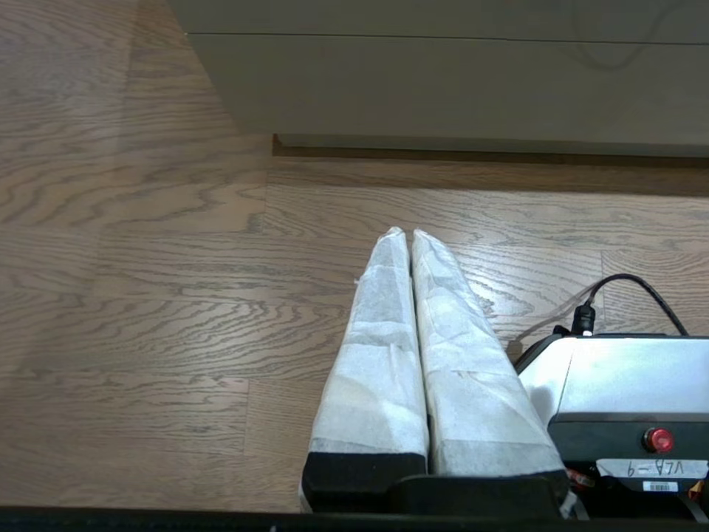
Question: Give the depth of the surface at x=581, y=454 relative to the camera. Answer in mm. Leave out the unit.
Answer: 565

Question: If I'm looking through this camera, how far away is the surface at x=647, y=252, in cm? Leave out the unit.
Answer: 86.0

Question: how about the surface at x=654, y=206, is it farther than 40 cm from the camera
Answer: yes

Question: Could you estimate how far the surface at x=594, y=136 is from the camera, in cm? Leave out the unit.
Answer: 79.7

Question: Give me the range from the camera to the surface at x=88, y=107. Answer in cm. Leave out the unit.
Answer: 97.9

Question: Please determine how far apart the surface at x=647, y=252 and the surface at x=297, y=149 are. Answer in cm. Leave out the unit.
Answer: 68.3

